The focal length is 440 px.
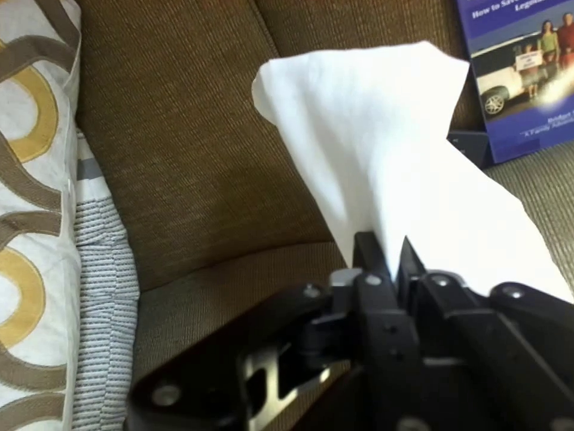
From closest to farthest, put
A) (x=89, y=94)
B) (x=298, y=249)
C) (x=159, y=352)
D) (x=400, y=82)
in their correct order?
(x=400, y=82) → (x=89, y=94) → (x=159, y=352) → (x=298, y=249)

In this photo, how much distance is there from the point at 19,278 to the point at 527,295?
403 mm

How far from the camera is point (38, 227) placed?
40.5 centimetres

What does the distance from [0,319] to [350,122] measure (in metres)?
0.360

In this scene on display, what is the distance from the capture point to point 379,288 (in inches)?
4.82

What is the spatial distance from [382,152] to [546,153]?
1.244 ft

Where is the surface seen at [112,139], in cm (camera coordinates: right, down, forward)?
(-20.6, -9.0, 52.5)

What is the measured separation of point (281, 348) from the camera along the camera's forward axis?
10.5 centimetres

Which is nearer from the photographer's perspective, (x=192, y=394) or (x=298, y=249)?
(x=192, y=394)

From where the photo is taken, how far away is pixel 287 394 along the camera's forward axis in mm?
114

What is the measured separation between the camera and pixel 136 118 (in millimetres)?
502

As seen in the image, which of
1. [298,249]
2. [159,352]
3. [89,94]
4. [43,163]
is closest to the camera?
[43,163]

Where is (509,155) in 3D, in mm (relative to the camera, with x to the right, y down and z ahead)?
(238, -64, 464)

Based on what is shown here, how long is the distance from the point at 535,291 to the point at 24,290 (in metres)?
0.403

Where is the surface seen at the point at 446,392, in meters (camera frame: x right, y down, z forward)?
(0.031, 0.035, 0.086)

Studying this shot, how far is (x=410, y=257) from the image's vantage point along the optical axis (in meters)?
0.144

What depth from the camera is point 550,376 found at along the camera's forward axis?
0.079 meters

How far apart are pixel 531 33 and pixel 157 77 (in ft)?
1.204

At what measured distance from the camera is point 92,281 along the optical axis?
0.520 m

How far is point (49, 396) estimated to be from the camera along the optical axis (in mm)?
380

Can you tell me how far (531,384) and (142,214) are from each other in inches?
22.15

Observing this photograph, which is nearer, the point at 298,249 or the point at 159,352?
the point at 159,352

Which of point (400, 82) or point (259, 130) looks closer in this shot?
point (400, 82)
